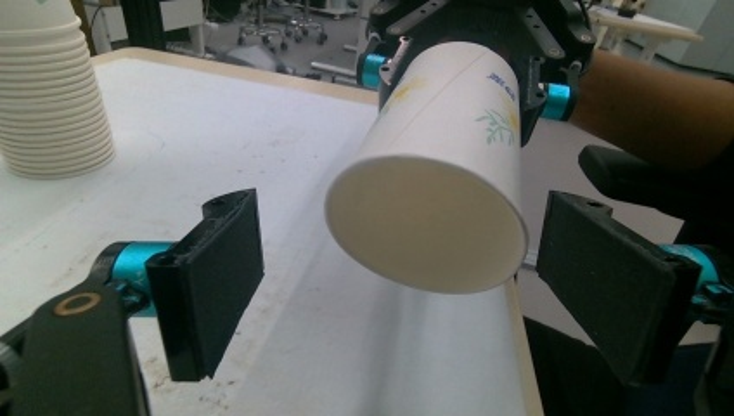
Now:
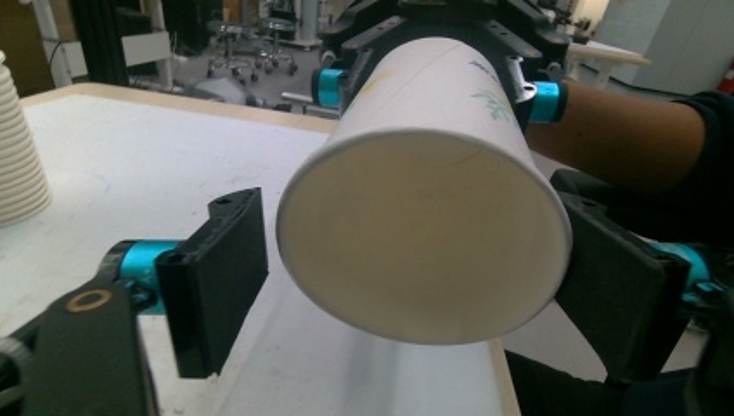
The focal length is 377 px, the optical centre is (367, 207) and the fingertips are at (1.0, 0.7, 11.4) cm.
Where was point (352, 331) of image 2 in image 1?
[383, 280]
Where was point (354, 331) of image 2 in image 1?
[384, 281]
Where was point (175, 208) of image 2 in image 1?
[223, 166]
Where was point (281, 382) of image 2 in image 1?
[321, 316]
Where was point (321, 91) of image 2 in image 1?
[364, 73]
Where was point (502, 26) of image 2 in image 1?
[537, 17]
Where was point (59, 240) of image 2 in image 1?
[126, 188]
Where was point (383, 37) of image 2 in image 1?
[424, 23]
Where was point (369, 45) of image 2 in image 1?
[410, 33]
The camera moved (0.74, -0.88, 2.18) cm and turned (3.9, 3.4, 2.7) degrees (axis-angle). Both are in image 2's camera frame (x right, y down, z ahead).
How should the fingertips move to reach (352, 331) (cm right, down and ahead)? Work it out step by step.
In image 1: (383, 280)
Lens distortion: small, but the parallax is too slight for a reliable depth
Depth ≈ 22.0 cm
Right of the camera = (x − centre x) × depth / focal length = (352 − 367) × 22.0 / 377 = -0.9 cm
Down from the camera = (y − centre y) × depth / focal length = (331 − 207) × 22.0 / 377 = 7.2 cm
From the fingertips = (right, down, depth) − fingertips = (-0.9, 7.2, 22.0) − (1.0, 0.7, 11.4) = (-1.9, 6.5, 10.6) cm
Between the fingers? no
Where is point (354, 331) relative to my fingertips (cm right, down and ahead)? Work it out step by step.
In image 1: (384, 281)
Lens distortion: small, but the parallax is too slight for a reliable depth
Depth ≈ 22.0 cm
Right of the camera = (x − centre x) × depth / focal length = (354 − 367) × 22.0 / 377 = -0.8 cm
Down from the camera = (y − centre y) × depth / focal length = (331 − 207) × 22.0 / 377 = 7.2 cm
From the fingertips = (right, down, depth) − fingertips = (-0.8, 7.2, 22.0) − (1.0, 0.7, 11.4) = (-1.8, 6.5, 10.6) cm
Between the fingers? no
